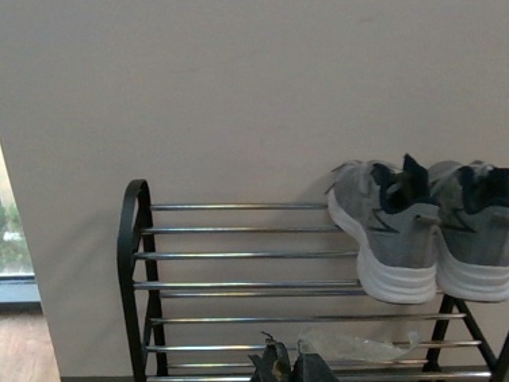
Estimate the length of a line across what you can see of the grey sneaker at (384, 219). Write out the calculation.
Actual size ≈ 14.9 cm
Edges: (377, 161), (394, 302)
Apparent size = √((394 - 377)² + (302 - 161)²) = 142 px
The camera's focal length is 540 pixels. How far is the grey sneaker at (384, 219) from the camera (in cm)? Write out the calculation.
Distance from the camera = focal length × actual size / apparent size = 540 × 14.9 / 142 = 56.7 cm
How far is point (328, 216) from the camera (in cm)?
74.0
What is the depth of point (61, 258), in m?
0.792
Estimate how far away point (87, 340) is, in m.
0.921
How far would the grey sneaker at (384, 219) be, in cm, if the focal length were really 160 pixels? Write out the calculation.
Distance from the camera = focal length × actual size / apparent size = 160 × 14.9 / 142 = 16.8 cm
